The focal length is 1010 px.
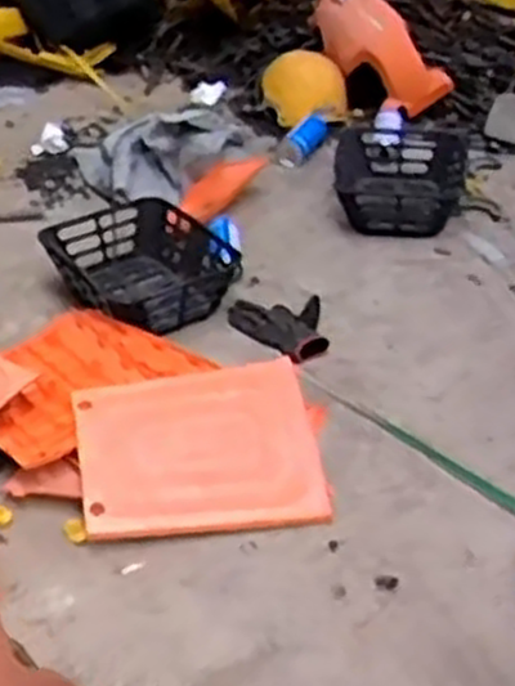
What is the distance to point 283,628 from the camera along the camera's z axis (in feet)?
4.14

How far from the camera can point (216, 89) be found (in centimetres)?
272.8

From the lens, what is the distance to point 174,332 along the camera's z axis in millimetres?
1803

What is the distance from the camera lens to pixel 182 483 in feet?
4.57

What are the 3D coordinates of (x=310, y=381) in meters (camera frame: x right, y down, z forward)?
(0.087, 0.062, 1.633)

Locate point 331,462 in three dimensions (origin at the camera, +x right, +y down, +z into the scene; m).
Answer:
(0.109, 0.175, 1.474)

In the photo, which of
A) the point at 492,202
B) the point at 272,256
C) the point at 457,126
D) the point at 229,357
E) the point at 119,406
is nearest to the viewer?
the point at 119,406

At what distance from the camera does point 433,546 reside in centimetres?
135.8

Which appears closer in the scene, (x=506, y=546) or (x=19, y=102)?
(x=506, y=546)

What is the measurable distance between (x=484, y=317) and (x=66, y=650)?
981mm

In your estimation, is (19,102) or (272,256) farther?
(19,102)

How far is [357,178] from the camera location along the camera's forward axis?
2263mm

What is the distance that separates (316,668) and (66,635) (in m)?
0.31

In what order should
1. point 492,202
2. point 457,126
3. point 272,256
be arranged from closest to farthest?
point 272,256 < point 492,202 < point 457,126

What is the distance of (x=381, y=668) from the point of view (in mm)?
1213

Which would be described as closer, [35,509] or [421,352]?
[35,509]

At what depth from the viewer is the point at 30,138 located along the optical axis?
2.54 m

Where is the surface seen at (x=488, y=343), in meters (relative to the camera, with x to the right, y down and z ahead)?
(0.408, 0.000, 1.762)

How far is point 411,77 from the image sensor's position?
251.9 centimetres

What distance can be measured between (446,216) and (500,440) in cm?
79.2

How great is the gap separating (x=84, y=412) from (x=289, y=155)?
3.779 feet

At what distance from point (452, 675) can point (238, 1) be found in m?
2.11

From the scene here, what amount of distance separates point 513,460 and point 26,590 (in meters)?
0.72
